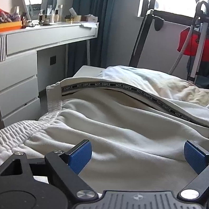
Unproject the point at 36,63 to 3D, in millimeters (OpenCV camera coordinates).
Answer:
(-475, -272, 1138)

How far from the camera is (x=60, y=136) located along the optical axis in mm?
280

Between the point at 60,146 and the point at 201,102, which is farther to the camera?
the point at 201,102

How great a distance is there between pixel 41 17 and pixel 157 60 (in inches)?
47.27

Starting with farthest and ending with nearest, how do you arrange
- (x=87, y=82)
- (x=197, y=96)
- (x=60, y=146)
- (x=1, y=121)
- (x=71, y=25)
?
1. (x=71, y=25)
2. (x=1, y=121)
3. (x=197, y=96)
4. (x=87, y=82)
5. (x=60, y=146)

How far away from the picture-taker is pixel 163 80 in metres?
0.603

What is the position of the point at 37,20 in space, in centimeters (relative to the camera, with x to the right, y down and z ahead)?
(-62.3, -72.7, 137.3)

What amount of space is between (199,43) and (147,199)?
122.8 centimetres

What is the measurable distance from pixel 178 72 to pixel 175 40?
366mm

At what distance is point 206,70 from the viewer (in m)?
1.343

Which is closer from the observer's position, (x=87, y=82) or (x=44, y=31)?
(x=87, y=82)

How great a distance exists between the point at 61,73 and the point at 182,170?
1.946 m

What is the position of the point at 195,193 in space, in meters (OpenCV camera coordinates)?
(0.034, 0.035, 0.056)

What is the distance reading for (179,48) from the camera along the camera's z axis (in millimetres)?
1295

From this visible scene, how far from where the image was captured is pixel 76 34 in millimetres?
1453

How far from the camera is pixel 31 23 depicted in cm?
114.3

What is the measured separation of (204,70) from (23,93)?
4.727ft

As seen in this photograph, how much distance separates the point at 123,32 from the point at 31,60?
111.9 centimetres

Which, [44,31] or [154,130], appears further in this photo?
[44,31]

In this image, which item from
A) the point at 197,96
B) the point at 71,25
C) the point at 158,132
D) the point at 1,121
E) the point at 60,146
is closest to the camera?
the point at 60,146

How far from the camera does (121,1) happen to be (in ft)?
5.583

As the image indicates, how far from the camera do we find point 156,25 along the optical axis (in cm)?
159.1

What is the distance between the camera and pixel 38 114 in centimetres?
131.9
